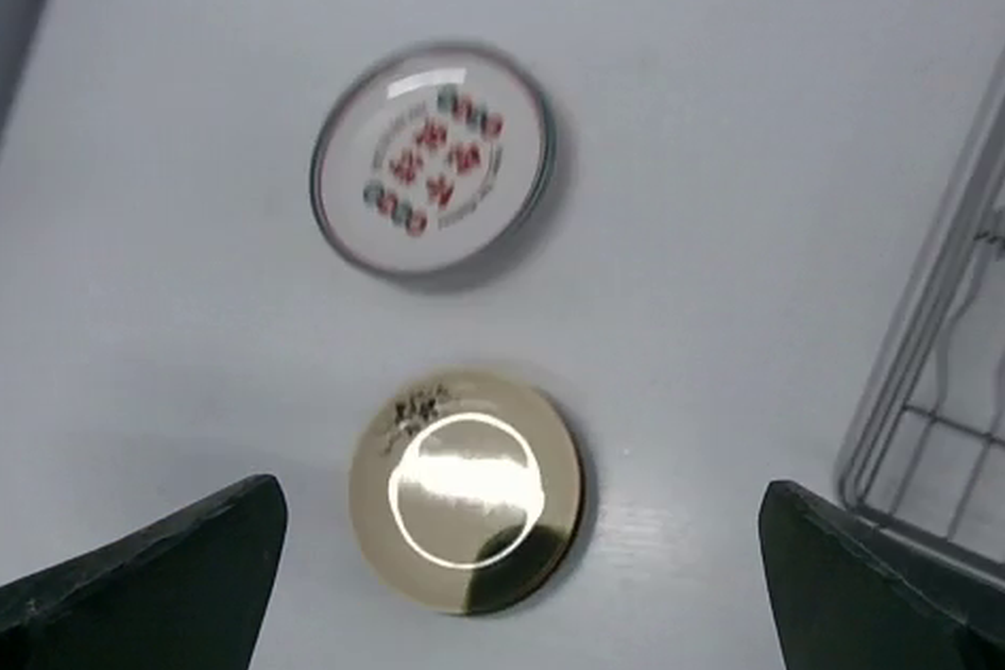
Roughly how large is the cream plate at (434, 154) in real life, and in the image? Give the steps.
True span ≈ 17.8 cm
Edges: (339, 250), (520, 70)
Apparent span = √((520 − 339)² + (250 − 70)²) = 255 px
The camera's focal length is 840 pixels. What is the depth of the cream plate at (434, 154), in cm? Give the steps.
Depth = focal length × true span / apparent span = 840 × 17.8 / 255 = 58.6 cm
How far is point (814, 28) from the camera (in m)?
0.546
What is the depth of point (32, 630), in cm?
8.0
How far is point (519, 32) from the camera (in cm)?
61.0
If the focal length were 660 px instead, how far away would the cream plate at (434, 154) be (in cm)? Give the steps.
Depth = focal length × true span / apparent span = 660 × 17.8 / 255 = 46.1 cm
